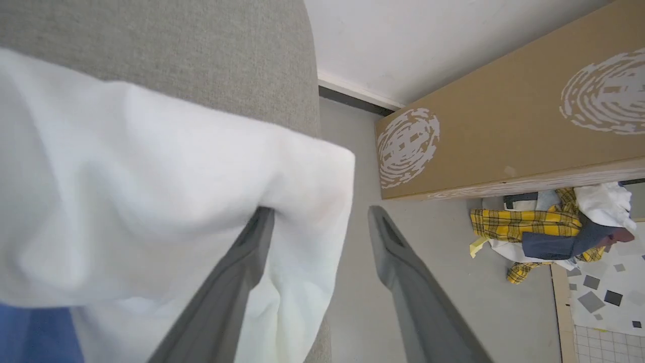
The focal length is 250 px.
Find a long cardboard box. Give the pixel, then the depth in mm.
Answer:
[503, 116], 473 mm

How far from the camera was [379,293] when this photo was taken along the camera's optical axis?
65.9 centimetres

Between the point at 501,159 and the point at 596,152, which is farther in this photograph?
the point at 501,159

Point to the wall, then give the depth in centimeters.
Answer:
(402, 35), 47.3 centimeters

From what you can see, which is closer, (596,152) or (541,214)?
(596,152)

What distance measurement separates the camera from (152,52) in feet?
0.470

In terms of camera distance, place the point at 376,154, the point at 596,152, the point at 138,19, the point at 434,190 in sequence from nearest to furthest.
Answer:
the point at 138,19
the point at 596,152
the point at 434,190
the point at 376,154

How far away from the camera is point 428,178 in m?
0.606

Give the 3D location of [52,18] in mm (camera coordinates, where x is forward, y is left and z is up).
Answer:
(117, 137, 83)

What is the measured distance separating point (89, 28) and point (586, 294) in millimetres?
1950

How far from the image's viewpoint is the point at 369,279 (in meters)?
0.649

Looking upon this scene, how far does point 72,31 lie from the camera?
12.2 centimetres

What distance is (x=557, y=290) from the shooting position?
50.05 inches

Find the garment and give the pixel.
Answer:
(151, 176)

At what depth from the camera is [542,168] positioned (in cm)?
42.0

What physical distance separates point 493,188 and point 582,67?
0.280m

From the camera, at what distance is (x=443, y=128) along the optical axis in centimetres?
57.6

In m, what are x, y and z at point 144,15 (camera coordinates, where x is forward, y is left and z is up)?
(0.145, 0.106, 0.100)

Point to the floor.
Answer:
[453, 283]

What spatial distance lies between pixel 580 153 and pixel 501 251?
82.0 centimetres

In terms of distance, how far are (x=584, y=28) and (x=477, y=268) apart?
84.4 cm
